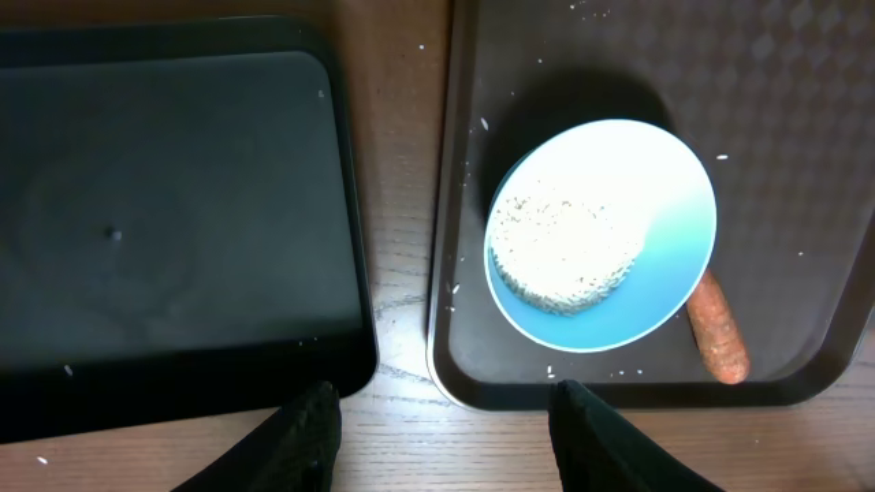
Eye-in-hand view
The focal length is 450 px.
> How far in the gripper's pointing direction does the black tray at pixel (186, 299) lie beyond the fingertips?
approx. 13.9 cm
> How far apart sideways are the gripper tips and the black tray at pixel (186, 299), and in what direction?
14.3 cm left
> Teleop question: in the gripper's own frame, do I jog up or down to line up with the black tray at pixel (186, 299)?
down
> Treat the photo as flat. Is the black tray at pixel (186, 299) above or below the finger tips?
above
